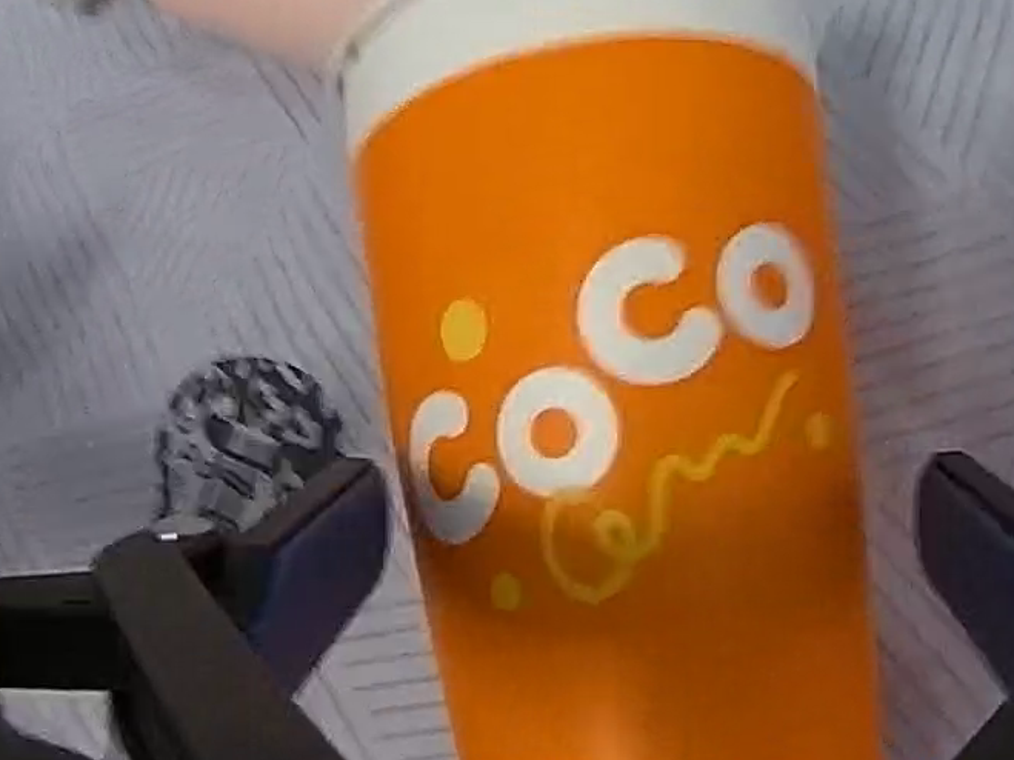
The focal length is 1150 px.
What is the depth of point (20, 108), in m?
0.312
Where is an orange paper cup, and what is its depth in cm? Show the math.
Position in the image: (622, 356)
Edge pixels: (381, 396), (844, 346)
Apparent span = √((844 − 381)² + (396 − 346)²) = 466 px
Real span ≈ 5.8 cm
Distance = focal length × real span / apparent span = 1150 × 5.8 / 466 = 14.3 cm
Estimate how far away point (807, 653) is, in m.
0.122
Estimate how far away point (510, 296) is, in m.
0.135
